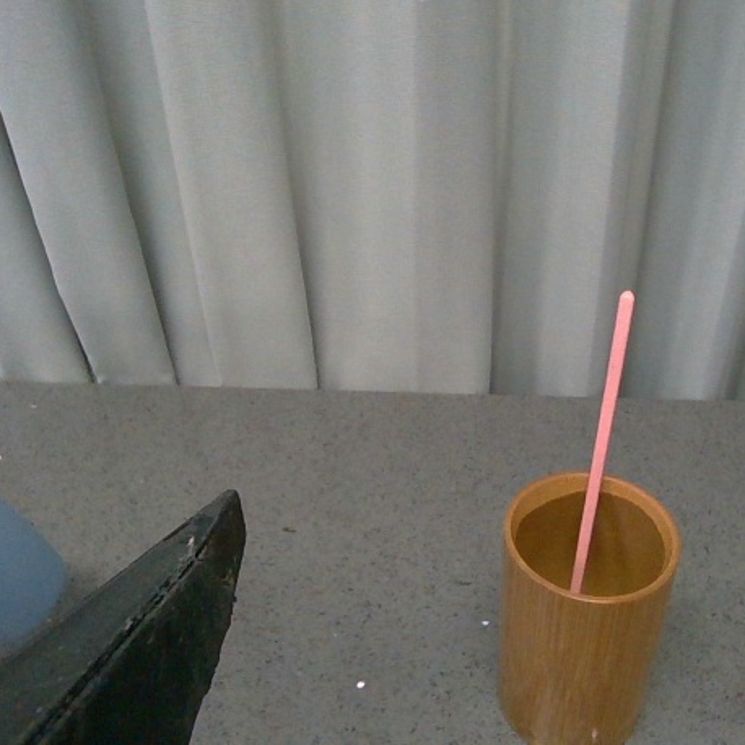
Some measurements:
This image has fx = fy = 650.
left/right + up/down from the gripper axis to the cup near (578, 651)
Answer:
Right 52 millimeters, down 184 millimeters
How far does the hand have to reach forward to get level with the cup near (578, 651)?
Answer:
Roughly 108 millimeters
